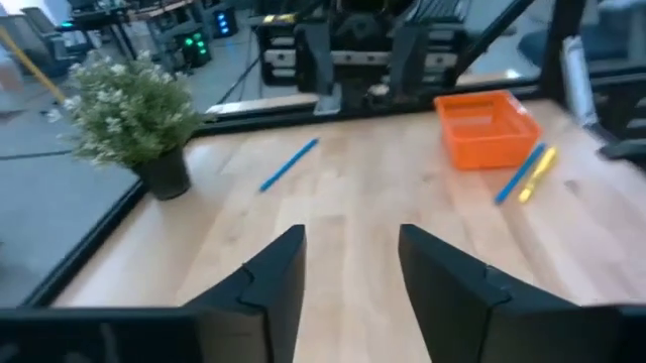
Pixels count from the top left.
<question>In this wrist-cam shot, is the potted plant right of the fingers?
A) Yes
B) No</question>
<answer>B)</answer>
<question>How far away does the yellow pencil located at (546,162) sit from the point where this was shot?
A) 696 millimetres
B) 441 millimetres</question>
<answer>B)</answer>
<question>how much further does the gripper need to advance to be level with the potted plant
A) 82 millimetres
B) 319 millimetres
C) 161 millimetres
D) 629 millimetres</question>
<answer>B)</answer>
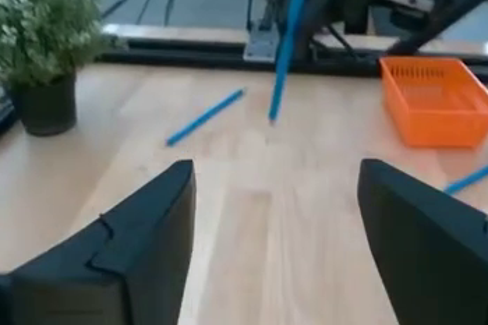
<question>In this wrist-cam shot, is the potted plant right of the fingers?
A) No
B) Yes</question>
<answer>A)</answer>
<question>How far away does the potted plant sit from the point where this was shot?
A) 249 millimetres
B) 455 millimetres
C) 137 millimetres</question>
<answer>B)</answer>
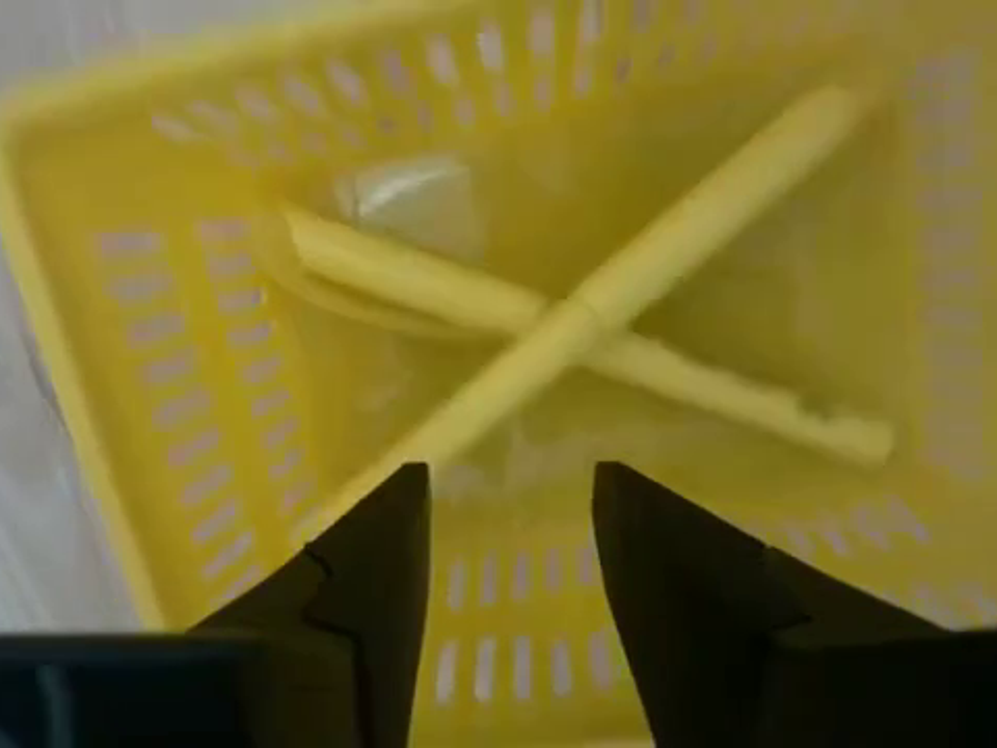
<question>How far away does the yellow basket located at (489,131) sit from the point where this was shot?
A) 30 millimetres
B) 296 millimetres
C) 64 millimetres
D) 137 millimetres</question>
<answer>D)</answer>
